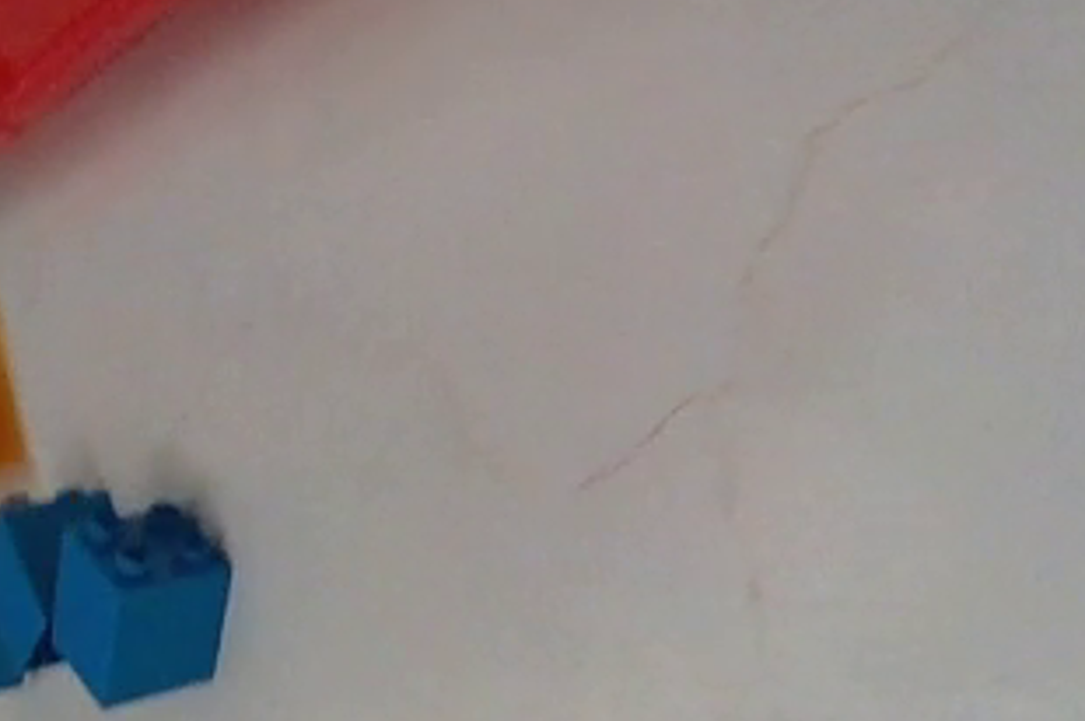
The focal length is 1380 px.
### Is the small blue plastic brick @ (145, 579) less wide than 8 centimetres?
yes

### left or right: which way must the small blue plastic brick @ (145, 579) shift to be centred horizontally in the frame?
right

